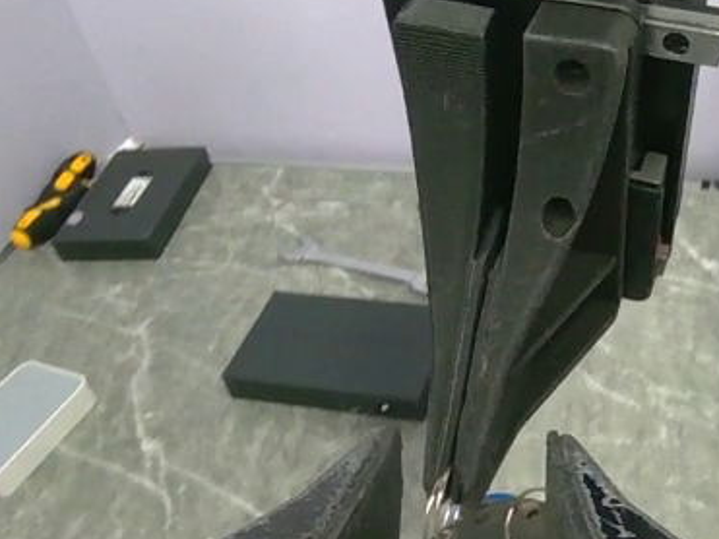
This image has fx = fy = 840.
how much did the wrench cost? i can't tell what the wrench cost from a photo.
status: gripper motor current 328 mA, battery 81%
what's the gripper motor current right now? the gripper motor current is 328 mA.
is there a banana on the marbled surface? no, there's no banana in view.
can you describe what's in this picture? a dark gripper reaches over a grey-green marbled surface with a silver wrench, two flat black boxes, a yellow and black handled tool and a pale rounded block on it.
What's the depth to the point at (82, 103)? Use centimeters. 98.4 cm.
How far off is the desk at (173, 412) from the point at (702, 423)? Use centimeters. 40.0 cm.
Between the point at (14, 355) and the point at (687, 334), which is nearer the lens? The point at (687, 334).
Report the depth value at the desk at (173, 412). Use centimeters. 67.4 cm.
